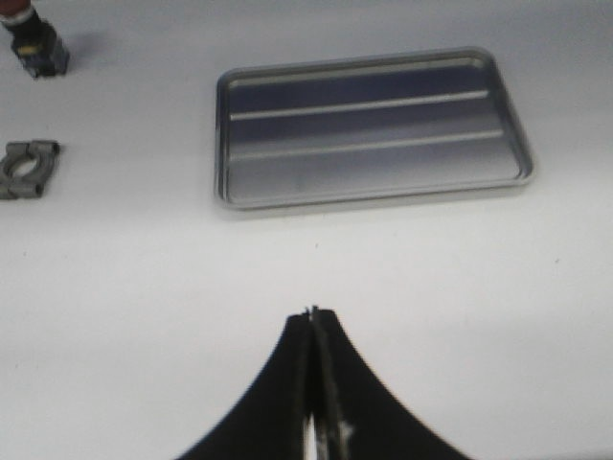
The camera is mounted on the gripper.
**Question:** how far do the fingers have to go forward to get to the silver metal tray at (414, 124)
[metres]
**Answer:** 0.283 metres

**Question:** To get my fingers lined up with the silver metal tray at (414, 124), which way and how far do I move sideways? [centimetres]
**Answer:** 8.3 centimetres right

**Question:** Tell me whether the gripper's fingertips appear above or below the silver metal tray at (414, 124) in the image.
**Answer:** below

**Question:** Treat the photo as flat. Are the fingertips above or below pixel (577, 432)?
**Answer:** above

